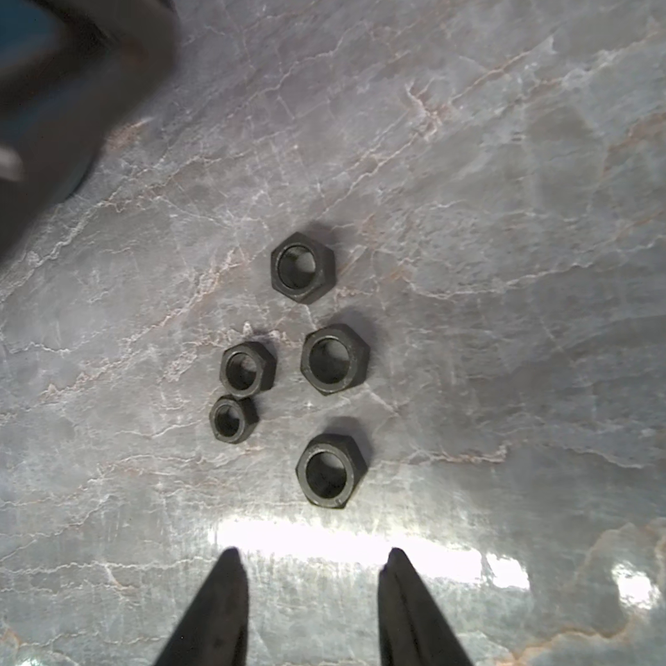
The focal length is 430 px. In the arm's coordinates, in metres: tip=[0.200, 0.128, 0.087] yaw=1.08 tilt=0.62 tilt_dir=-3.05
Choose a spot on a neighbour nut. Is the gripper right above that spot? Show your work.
Neighbour nut: pixel (235, 417)
Spot straight below the gripper: (380, 484)
Offset right in the picture ≈ -0.063 m
Offset up in the picture ≈ 0.021 m
Picture right, in the arm's axes = (cos(yaw), sin(yaw)) = (cos(1.08), sin(1.08)) = (0.471, 0.882)
Picture up, in the arm's axes = (-sin(yaw), cos(yaw)) = (-0.882, 0.471)
Move = offset right * picture right + offset up * picture up = -0.063 * (0.471, 0.882) + 0.021 * (-0.882, 0.471) = (-0.048, -0.046) m
Target = tip + move = (0.200, 0.128) + (-0.048, -0.046) = (0.152, 0.082) m
Length of the move = sqrt((-0.048)^2 + (-0.046)^2) = 0.066 m
Lined up (within 0.02 m)? 0.066 >= 0.02, so no
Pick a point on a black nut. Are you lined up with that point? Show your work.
Black nut: pixel (303, 259)
Spot straight below the gripper: (380, 484)
Offset right in the picture ≈ -0.030 m
Offset up in the picture ≈ 0.082 m
Picture right, in the arm's axes = (cos(yaw), sin(yaw)) = (cos(1.08), sin(1.08)) = (0.471, 0.882)
Picture up, in the arm's axes = (-sin(yaw), cos(yaw)) = (-0.882, 0.471)
Move = offset right * picture right + offset up * picture up = -0.030 * (0.471, 0.882) + 0.082 * (-0.882, 0.471) = (-0.086, 0.012) m
Target = tip + move = (0.200, 0.128) + (-0.086, 0.012) = (0.114, 0.140) m
Length of the move = sqrt((-0.086)^2 + 0.012^2) = 0.087 m
Lined up (within 0.02 m)? 0.087 >= 0.02, so no
